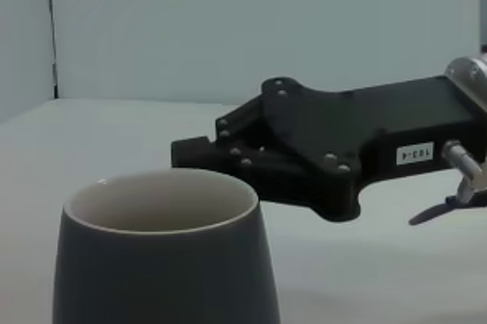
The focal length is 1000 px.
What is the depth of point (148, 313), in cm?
36.7
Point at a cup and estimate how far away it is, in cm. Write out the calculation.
Position in the image: (163, 301)
Opposite edges: (55, 291), (275, 291)
Apparent span = 275 − 55 = 220 px
Actual span ≈ 8.7 cm
Distance from the camera = focal length × actual span ÷ apparent span = 1000 × 8.7 ÷ 220 = 39.5 cm
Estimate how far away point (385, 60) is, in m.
0.872
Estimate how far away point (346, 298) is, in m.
0.507
